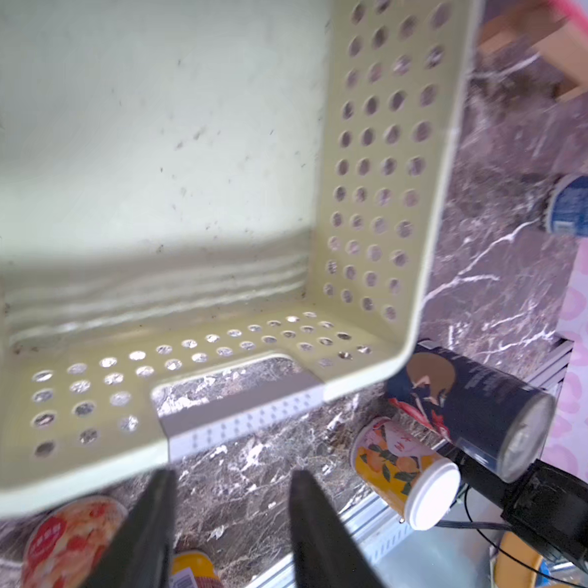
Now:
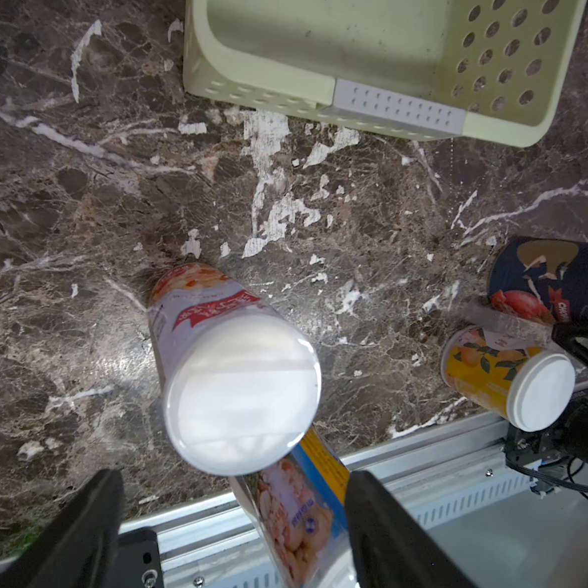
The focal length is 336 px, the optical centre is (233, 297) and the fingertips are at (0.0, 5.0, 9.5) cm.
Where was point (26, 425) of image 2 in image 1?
out of view
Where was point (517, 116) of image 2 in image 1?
[383, 330]
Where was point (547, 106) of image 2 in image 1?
[409, 323]
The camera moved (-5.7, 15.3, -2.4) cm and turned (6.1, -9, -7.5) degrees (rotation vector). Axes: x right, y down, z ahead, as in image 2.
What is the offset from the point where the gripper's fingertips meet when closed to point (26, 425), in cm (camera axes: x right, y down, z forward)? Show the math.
Match in image 1: out of view, so can't triangulate
Estimated depth ≈ 22.8 cm
Right of the camera ≈ -14.0 cm
Down from the camera ≈ 8.1 cm
Offset = (right, down, depth) - fingertips = (-14.0, 8.1, 22.8) - (0.0, 5.0, 9.5) = (-14.0, 3.1, 13.3) cm
If I closed now, would that point be between the fingertips? no
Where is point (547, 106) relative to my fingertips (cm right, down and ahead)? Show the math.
Match in image 1: (409, 323)
Lens distortion: small
Corrected for the turn = (409, 323) rotated by (-6.1, 9, 7.5) degrees = (479, 394)
Shift in y = 394 - 106 = 288 px
Pixels from centre = 394 - 297 = 97 px
Depth = (focal length * move down - pixels from centre * move ahead) / shift = (336 * 15.3 - 97 * (-2.4)) / 288 = (5140.8 - (-232.8)) / 288 = 5373.6 / 288 = 18.7 cm
Right of the camera ≈ 17.6 cm
Down from the camera ≈ -10.1 cm
Offset = (right, down, depth) - fingertips = (17.6, -10.1, 18.7) - (0.0, 5.0, 9.5) = (17.6, -15.1, 9.2) cm
If I closed now, would that point be between the fingertips? no
